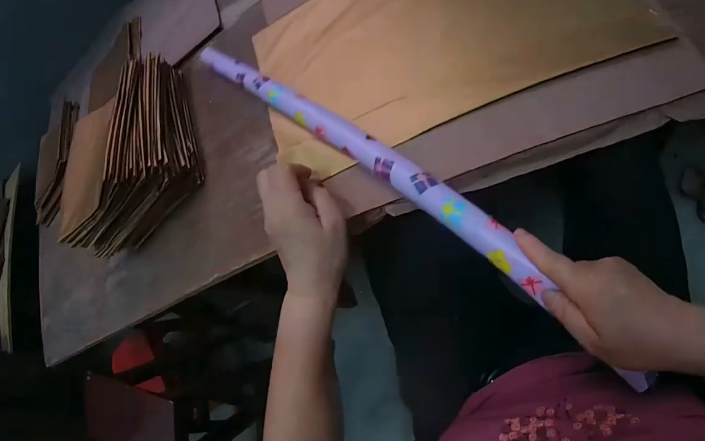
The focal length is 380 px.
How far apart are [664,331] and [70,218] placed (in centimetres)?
68.2

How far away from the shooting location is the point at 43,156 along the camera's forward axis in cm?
75.2

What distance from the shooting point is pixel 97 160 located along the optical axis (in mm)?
474

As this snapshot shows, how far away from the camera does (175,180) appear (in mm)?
463

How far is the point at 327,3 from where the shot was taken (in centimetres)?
47.2

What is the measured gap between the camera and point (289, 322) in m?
0.353

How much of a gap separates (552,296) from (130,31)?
97.2 cm

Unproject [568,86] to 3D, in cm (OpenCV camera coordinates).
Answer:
(21.7, -14.5, 32.5)

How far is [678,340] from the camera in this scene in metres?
0.175

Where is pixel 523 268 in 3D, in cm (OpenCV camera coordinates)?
(13.9, 3.5, 28.3)

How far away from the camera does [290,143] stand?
425 mm

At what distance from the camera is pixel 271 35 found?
0.507 meters

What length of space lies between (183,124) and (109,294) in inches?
12.47

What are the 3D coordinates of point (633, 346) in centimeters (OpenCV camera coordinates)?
(18.9, 7.6, 19.0)

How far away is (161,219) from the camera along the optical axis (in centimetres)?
50.9

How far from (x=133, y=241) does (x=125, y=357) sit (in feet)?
1.526
